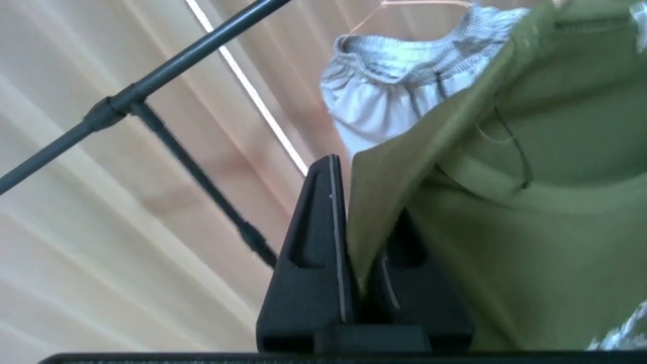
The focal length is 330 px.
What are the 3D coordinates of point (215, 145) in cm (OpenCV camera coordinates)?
(-26.2, -9.6, 82.6)

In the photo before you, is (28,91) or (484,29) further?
(28,91)

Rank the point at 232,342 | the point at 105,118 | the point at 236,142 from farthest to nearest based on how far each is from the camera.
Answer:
1. the point at 232,342
2. the point at 236,142
3. the point at 105,118

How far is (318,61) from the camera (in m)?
0.76

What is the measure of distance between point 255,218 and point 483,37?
0.73 metres

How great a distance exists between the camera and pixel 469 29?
0.38 metres

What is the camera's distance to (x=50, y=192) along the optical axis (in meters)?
0.80

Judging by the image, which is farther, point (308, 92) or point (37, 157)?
point (308, 92)

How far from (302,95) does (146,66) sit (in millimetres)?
344

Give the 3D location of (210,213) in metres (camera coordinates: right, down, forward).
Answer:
(-0.312, 0.086, 0.939)

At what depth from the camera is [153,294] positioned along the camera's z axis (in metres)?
1.02

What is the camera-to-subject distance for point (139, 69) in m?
0.69

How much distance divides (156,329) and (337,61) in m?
1.06

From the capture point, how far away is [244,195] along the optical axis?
0.91 meters

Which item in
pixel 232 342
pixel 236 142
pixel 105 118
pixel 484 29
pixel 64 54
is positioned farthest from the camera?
pixel 232 342

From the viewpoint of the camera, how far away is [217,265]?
1009mm

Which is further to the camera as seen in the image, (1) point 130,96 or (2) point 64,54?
(2) point 64,54

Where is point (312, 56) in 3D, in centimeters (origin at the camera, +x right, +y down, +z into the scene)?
(-1.8, -28.8, 74.7)

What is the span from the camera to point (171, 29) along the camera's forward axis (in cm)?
66.4

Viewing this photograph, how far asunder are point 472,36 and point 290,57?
462 millimetres

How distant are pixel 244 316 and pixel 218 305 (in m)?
0.10

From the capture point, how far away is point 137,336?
110.6 cm

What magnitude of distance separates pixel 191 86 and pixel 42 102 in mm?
294
